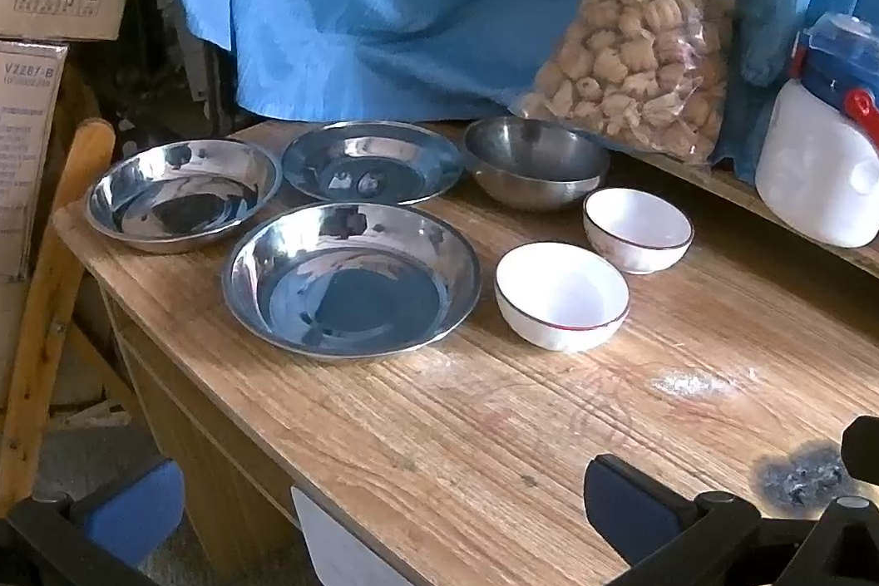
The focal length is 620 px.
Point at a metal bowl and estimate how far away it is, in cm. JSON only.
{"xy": [328, 280], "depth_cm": 42.0}
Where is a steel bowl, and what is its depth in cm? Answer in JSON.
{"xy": [545, 156], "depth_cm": 51.5}
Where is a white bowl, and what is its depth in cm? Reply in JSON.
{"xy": [564, 298], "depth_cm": 40.0}
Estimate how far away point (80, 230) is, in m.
0.481
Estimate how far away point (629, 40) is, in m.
0.417
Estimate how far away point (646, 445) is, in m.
0.325
